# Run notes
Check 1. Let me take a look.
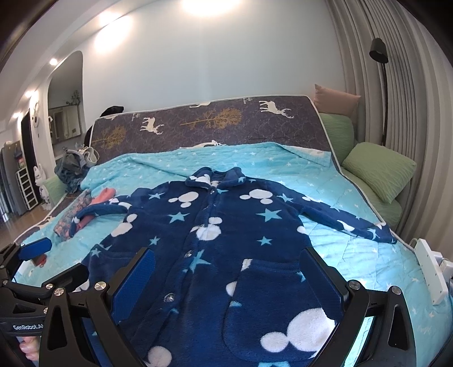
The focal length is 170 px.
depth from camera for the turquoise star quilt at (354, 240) About 0.33 meters from the camera.
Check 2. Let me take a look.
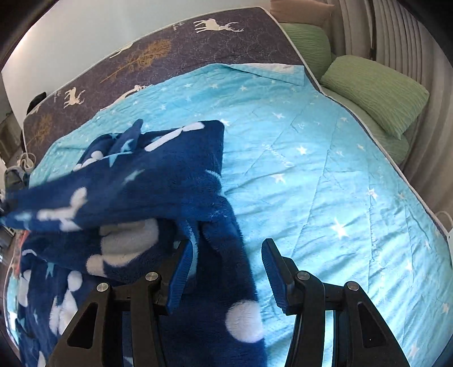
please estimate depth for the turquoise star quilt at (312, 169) Its depth is about 0.21 meters.
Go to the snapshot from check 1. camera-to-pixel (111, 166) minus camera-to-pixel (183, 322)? 0.84 meters.
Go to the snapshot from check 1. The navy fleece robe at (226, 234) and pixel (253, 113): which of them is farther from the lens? Pixel (253, 113), it's more distant.
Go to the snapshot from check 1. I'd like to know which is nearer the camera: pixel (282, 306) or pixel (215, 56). pixel (282, 306)
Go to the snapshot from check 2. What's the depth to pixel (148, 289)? 0.06 meters, roughly.
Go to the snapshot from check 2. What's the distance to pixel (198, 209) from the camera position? It's 0.12 meters away.
